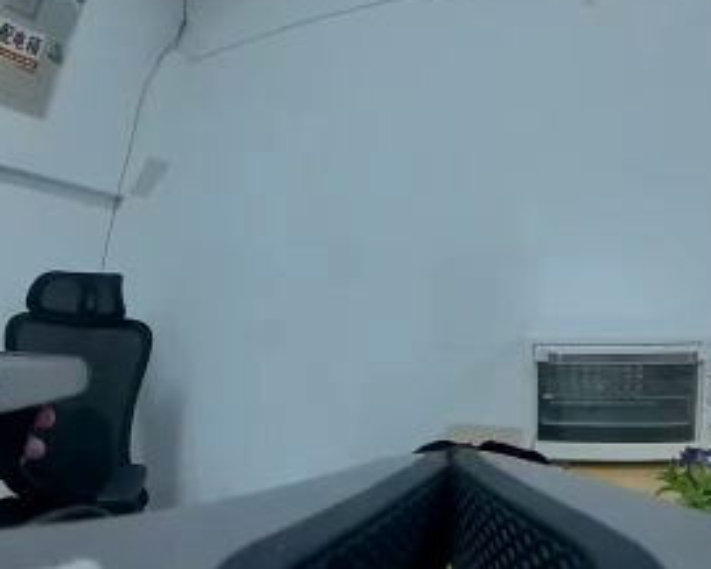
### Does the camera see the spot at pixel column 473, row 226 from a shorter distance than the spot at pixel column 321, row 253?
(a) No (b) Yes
b

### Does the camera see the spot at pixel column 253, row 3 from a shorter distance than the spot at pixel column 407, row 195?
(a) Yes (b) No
b

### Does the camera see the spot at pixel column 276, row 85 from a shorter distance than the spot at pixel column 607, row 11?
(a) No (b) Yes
a

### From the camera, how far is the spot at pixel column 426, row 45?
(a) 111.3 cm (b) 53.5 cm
a

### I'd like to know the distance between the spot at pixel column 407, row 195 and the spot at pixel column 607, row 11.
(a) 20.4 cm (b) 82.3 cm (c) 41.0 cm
b

